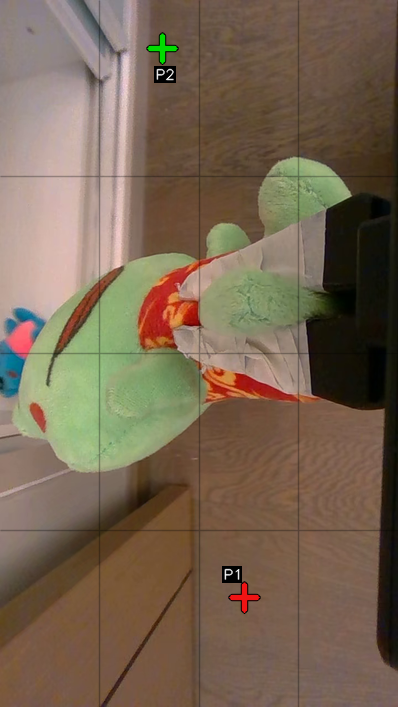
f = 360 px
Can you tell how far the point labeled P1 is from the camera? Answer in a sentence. The distance between the lens and the point labeled P1 is 64.8 cm.
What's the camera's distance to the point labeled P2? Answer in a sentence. The point labeled P2 lies at roughly 79.3 cm from the camera.
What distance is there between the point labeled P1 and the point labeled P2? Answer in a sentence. The point labeled P2 lies at a distance from the point labeled P1 of about 114.6 cm.
